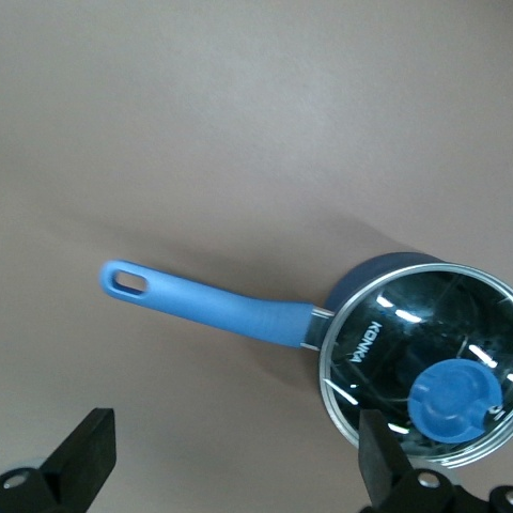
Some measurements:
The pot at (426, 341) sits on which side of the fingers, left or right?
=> right
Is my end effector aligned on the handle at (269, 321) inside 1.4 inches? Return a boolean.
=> true
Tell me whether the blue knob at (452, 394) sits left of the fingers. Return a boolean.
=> false
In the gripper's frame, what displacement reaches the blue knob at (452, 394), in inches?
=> right by 5.4 inches, down by 1.5 inches and forward by 4.4 inches
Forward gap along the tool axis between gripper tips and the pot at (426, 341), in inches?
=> roughly 5.8 inches
